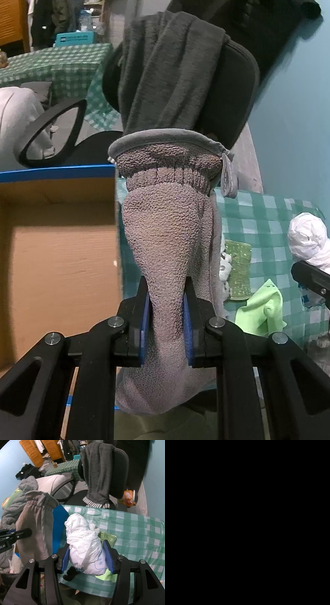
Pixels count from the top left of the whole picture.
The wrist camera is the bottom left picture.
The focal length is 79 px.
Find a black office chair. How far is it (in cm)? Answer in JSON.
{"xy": [118, 473], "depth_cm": 37.8}
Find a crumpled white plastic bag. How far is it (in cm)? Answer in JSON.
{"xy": [85, 545], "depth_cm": 8.9}
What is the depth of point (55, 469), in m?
1.42
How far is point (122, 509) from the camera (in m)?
0.42
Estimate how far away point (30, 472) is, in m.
1.22
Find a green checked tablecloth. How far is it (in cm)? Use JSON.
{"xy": [134, 531], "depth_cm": 29.1}
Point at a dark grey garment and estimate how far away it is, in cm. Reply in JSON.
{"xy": [97, 473], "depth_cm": 48.9}
